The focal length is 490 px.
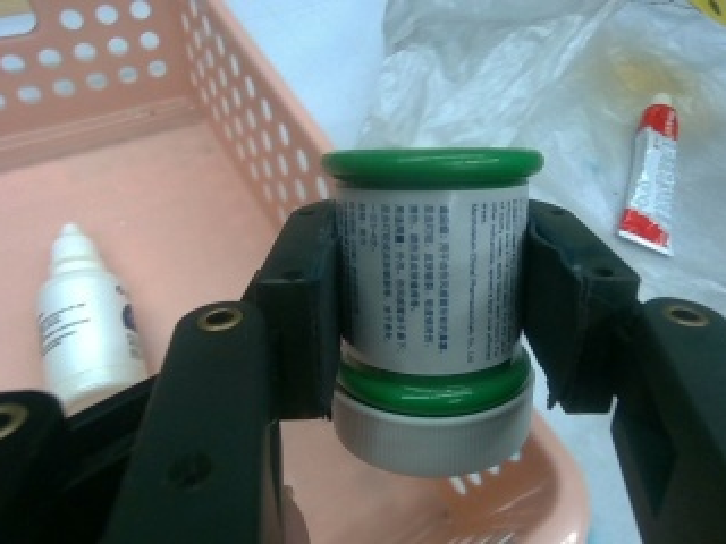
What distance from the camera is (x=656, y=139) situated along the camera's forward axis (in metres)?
0.30

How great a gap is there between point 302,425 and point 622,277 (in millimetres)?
153

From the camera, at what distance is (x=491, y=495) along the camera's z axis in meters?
0.15

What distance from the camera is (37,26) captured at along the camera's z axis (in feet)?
0.75

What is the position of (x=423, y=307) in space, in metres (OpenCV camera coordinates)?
(0.011, 0.006, 0.087)

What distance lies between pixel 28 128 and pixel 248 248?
0.420 ft

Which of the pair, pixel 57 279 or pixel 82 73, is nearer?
pixel 57 279

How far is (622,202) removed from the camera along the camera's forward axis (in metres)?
0.28

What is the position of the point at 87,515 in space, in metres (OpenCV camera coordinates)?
(-0.035, 0.031, 0.065)

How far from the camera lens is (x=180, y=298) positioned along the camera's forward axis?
0.22 m

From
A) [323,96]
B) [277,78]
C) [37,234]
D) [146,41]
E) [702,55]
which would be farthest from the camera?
[702,55]

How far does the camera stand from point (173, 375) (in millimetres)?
67

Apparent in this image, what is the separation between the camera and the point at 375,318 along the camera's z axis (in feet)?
0.31

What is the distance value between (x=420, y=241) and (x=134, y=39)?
0.768 feet

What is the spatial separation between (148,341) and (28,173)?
11.2 centimetres

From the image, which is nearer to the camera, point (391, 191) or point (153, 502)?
point (153, 502)

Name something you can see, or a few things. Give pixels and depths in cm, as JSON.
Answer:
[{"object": "small jar", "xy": [432, 282], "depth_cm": 8.4}, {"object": "white dropper bottle", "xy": [85, 325], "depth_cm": 17.9}]

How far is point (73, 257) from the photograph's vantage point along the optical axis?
200 millimetres
